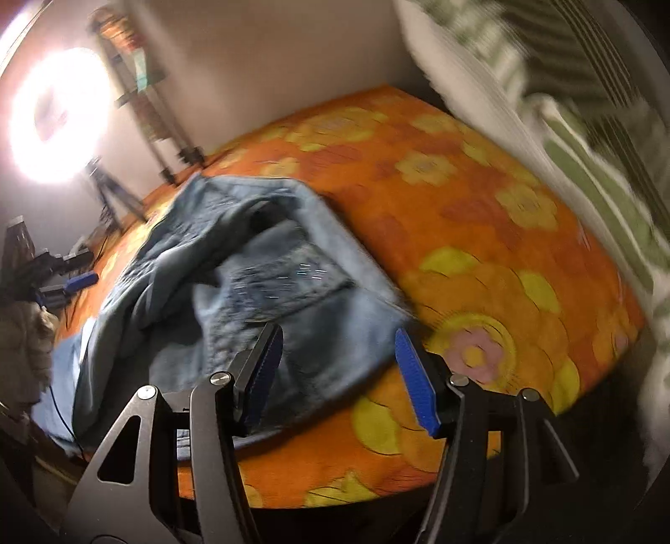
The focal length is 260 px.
(1) i need the depth for pixel (336, 131)
(in centimeters) Answer in JSON.
Solution: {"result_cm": 38.7}
(2) depth from camera for pixel (393, 289)
(in centimeters) Answer in JSON.
Solution: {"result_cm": 18.7}
(3) Compute the norm of the vector from pixel (464, 190) to pixel (488, 286). (in centimeters) Answer in JSON.
Solution: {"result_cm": 11.8}
(4) I want to know how far pixel (352, 357) is from the camera. (in centimeters) Answer in JSON.
Solution: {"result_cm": 16.5}
(5) distance camera pixel (464, 190)
(in centimeters) Answer in JSON.
Solution: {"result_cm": 24.2}
